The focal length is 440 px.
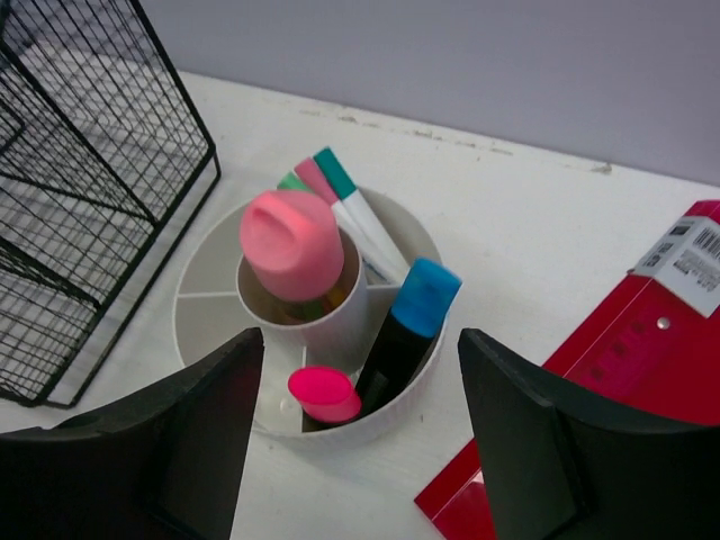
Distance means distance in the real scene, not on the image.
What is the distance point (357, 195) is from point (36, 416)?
27.6cm

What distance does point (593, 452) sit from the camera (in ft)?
0.211

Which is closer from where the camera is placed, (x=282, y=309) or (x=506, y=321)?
(x=282, y=309)

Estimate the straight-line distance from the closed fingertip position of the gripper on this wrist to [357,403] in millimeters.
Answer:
45

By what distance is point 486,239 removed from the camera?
0.346 meters

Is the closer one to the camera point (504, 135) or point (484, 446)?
point (484, 446)

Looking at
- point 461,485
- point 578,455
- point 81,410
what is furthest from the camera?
point 81,410

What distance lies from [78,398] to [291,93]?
0.329 m

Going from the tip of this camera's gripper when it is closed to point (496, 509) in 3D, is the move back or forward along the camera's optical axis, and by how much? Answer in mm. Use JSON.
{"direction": "back", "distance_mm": 38}

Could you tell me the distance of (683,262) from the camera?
1.016 feet

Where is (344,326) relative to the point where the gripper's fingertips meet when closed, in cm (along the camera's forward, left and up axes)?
(6.5, 0.8, -0.3)

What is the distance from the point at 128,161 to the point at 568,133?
0.395 metres

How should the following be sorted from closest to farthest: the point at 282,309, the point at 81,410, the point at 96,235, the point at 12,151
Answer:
the point at 282,309, the point at 81,410, the point at 96,235, the point at 12,151

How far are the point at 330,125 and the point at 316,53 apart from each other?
63 mm

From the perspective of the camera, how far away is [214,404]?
10.2cm

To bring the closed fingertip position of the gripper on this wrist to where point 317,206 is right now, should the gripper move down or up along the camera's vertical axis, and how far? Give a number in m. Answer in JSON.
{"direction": "up", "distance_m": 0.051}

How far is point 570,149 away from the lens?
0.373 meters

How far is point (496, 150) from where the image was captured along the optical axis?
388mm

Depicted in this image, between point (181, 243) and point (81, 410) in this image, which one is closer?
point (81, 410)

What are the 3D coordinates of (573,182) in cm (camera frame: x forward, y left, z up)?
(36.4, -17.2, 7.5)

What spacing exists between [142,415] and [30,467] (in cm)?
3.2

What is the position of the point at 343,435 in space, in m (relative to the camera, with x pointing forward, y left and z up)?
(0.213, 0.011, -0.079)

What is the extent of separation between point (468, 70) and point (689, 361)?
26.1 centimetres

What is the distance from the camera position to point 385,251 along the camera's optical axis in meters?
0.252

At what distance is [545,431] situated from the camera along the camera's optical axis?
81 mm

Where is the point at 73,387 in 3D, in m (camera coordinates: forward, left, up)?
(0.317, 0.212, -0.083)

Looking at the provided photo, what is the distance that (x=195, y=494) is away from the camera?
90 millimetres
